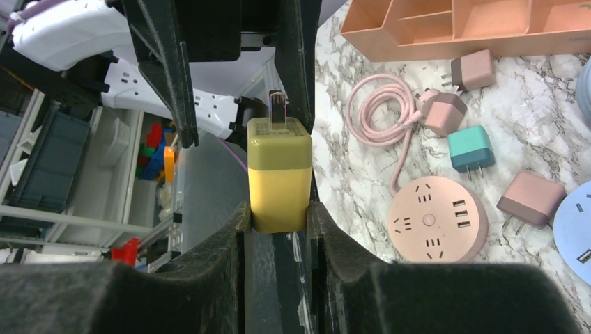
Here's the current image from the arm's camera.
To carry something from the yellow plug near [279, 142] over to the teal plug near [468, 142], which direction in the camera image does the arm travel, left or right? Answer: right
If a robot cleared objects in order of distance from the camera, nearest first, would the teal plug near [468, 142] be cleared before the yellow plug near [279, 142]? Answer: no
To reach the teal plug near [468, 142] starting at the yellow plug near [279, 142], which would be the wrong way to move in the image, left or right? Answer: left
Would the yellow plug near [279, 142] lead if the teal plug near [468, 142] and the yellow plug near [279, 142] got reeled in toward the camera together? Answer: yes
